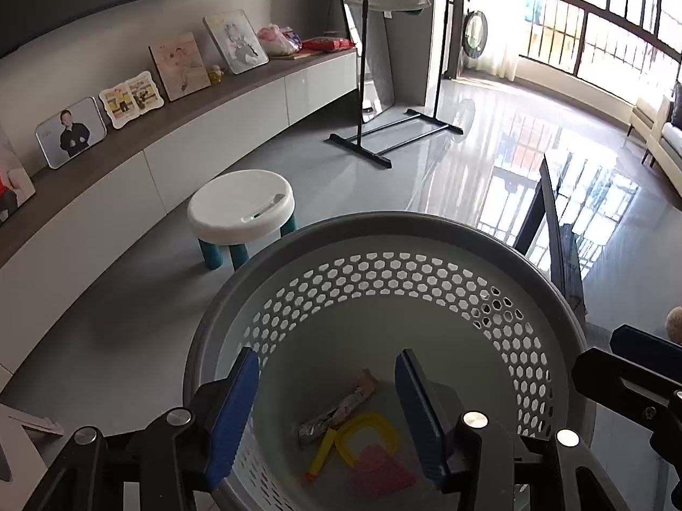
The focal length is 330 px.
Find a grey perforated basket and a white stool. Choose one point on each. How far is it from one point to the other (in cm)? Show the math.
Grey perforated basket: pixel (328, 304), depth ≈ 30.9 cm
White stool: pixel (239, 207), depth ≈ 70.8 cm
Gap in the image plane ≈ 26.3 cm
Depth gap = 70.8 - 30.9 = 39.9 cm
Straight-line distance = √(gap in the image plane² + depth gap²) = √(26.3² + 39.9²) = 47.8 cm
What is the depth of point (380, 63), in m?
1.507
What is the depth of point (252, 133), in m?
0.884
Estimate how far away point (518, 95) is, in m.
2.124
